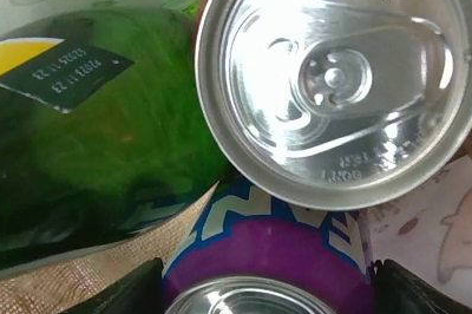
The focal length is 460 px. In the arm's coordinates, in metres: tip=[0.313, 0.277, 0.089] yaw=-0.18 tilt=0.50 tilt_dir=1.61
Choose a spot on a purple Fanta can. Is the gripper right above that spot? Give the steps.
Purple Fanta can: at (253, 234)
Spot straight below the gripper: (269, 275)
Error right in the image: about -0.001 m
Error up in the image: about 0.026 m
Image right, in the arm's axes = (cos(yaw), sin(yaw)) = (cos(-0.18), sin(-0.18)) = (0.984, -0.179)
Image up, in the arm's axes = (-sin(yaw), cos(yaw)) = (0.179, 0.984)
Move = error right * image right + error up * image up = -0.001 * (0.984, -0.179) + 0.026 * (0.179, 0.984) = (0.004, 0.026) m
Goal = tip + move = (0.313, 0.277) + (0.004, 0.026) = (0.317, 0.303) m
Distance to move = sqrt(0.004^2 + 0.026^2) = 0.026 m
Lined up (within 0.02 m)? 0.026 >= 0.02, so no
